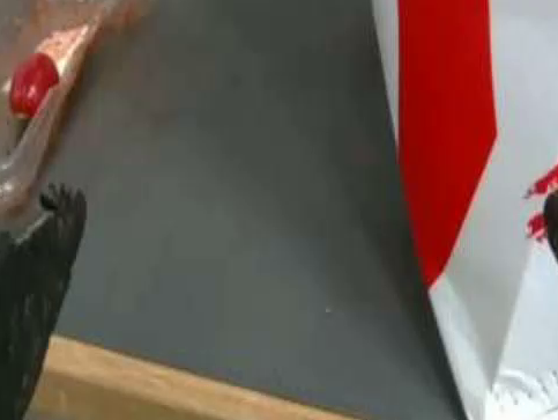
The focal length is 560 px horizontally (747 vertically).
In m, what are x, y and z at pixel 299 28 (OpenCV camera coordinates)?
(0.015, -0.096, 0.397)

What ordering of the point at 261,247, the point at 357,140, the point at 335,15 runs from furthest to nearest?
the point at 335,15
the point at 357,140
the point at 261,247

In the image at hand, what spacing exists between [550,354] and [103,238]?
7.29 inches

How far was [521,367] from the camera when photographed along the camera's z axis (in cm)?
19.0

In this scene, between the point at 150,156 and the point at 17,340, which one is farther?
the point at 150,156

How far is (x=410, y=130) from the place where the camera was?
0.222 m

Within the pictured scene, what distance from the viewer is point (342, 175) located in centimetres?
30.2

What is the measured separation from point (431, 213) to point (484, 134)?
0.040 meters

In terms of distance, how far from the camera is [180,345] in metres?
0.225

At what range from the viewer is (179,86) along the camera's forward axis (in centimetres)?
33.6

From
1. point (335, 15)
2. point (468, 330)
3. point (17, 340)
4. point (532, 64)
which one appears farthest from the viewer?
point (335, 15)

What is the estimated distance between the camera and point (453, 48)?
0.186 m

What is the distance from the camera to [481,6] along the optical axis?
17.2 cm

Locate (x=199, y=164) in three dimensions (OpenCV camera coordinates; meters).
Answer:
(-0.042, -0.018, 0.295)

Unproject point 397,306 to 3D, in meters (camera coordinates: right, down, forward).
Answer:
(0.052, 0.032, 0.248)

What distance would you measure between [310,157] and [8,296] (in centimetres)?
22.9

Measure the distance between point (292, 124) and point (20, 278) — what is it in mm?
241

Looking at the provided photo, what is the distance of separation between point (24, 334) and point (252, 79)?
268mm

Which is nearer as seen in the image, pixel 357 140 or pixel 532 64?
pixel 532 64

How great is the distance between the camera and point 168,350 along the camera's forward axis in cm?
22.3

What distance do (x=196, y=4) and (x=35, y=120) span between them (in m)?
0.164

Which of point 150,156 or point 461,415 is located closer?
point 461,415

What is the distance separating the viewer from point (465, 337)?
0.207 m
